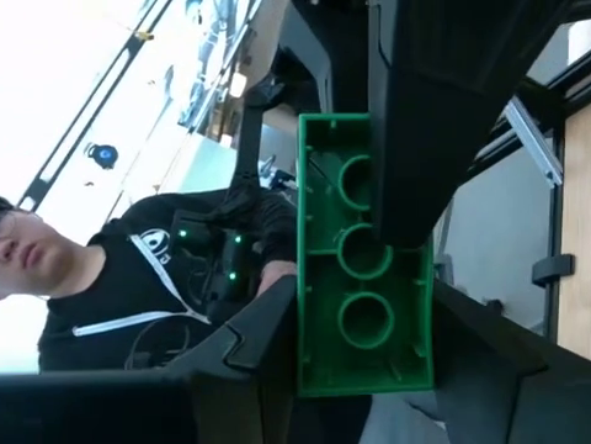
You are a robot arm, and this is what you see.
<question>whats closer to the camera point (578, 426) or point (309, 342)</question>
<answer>point (578, 426)</answer>
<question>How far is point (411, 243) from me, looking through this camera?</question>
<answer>~0.086 metres</answer>
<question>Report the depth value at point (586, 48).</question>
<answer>~0.531 metres</answer>
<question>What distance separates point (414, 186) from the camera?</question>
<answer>~0.082 metres</answer>
